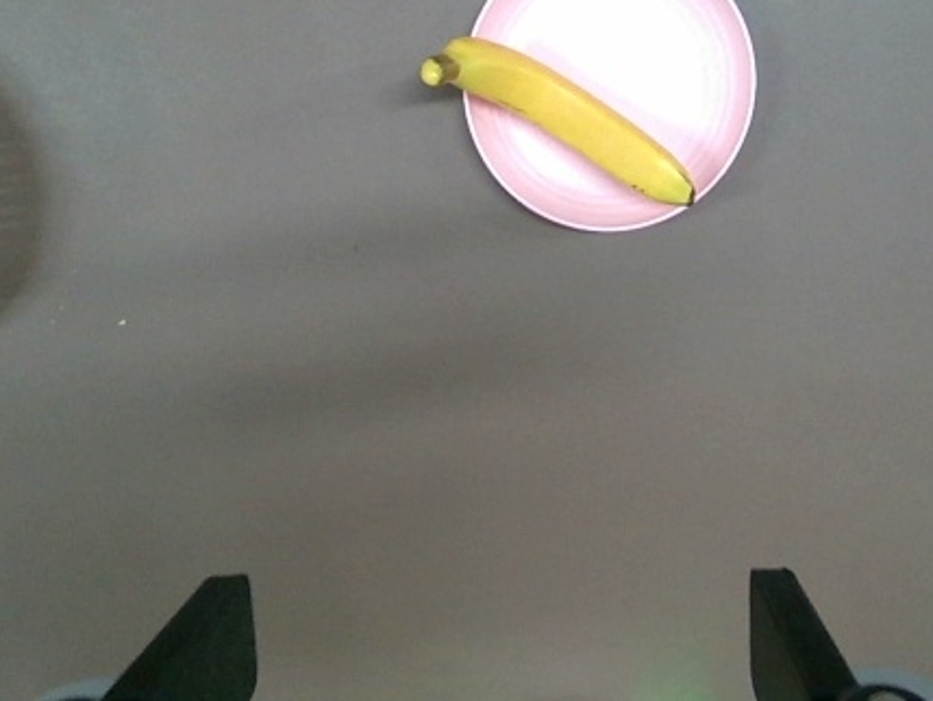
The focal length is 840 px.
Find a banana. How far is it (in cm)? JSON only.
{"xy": [488, 68], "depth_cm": 52.5}
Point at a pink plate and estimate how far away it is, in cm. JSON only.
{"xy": [618, 11], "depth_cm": 56.6}
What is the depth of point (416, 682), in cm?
71.0
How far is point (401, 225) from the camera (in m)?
0.614
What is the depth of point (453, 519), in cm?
67.2
